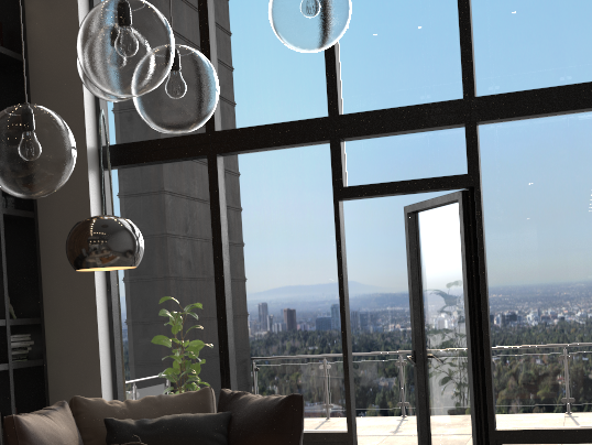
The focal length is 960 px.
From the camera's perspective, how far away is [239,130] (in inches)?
258

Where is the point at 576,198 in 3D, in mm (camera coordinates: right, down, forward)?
(1689, -132, 6024)

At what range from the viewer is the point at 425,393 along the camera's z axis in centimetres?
679

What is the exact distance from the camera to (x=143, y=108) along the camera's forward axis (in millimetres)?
2588

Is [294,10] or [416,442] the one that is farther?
[416,442]

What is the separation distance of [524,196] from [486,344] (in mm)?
938

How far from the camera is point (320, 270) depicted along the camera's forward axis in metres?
6.43

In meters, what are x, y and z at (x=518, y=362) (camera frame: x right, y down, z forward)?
(1.38, 0.88, 6.04)

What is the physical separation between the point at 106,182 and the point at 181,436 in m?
2.67

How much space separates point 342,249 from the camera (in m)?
6.32

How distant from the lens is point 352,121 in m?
6.33

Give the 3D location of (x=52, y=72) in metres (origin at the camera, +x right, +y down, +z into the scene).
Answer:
(-1.71, -1.05, 6.78)

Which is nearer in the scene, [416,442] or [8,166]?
[8,166]

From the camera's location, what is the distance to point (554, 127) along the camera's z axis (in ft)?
20.0

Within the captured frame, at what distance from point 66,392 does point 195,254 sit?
133cm

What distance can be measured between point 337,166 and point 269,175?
1.66ft

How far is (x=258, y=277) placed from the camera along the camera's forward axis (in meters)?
6.54

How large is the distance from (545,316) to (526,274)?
0.28 m

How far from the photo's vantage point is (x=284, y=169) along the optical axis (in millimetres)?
6545

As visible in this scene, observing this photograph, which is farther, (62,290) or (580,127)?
(62,290)

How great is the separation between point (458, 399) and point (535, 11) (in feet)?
8.11

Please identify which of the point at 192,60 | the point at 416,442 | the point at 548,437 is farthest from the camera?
the point at 416,442

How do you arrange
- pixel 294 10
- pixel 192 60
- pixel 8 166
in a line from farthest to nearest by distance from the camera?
pixel 294 10
pixel 192 60
pixel 8 166
